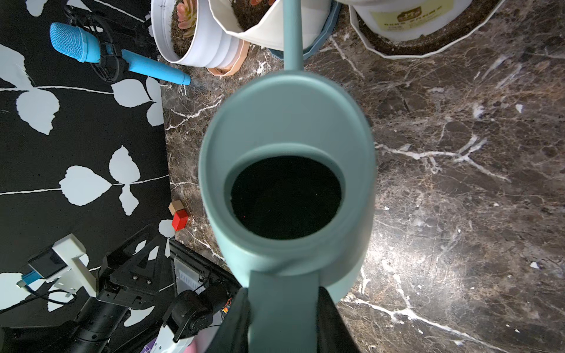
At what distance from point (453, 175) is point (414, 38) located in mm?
159

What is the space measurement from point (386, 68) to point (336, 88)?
0.24 meters

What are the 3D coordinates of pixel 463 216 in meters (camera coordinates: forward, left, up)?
(0.240, -0.223, -0.039)

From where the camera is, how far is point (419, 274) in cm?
27.7

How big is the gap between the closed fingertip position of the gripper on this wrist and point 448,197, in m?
0.26

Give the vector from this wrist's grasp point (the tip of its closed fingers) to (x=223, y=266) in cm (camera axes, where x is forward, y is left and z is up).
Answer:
(45.5, 15.6, -17.0)

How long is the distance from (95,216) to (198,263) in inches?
12.13

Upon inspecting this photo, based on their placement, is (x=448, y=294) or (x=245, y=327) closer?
(x=245, y=327)

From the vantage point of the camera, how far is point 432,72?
9.29 inches

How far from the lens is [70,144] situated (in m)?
0.50

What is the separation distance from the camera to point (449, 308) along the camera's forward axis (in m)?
0.26

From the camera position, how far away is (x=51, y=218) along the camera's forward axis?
48.8cm

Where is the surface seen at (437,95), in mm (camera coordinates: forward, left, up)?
(237, -188, 96)

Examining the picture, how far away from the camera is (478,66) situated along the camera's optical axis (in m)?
0.21

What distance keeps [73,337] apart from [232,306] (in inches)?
14.62

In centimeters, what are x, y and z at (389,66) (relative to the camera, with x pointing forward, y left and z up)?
(25.9, -14.4, 14.0)

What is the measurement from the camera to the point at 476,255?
23.9 centimetres

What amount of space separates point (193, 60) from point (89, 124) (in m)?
0.41

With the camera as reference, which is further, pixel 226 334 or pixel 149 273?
pixel 149 273

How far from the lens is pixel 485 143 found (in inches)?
8.65

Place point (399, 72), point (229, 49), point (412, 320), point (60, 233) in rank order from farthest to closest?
point (60, 233), point (229, 49), point (412, 320), point (399, 72)

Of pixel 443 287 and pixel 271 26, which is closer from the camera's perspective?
pixel 271 26

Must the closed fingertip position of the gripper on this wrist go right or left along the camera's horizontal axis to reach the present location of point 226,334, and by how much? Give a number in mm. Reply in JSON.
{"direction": "left", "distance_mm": 17}

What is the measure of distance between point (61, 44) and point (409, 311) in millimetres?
659

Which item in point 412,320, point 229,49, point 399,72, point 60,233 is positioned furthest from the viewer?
point 60,233

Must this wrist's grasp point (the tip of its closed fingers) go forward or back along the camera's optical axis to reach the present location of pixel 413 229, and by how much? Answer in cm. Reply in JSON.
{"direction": "forward", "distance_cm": 17.8}

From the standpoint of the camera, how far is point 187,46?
1.132ft
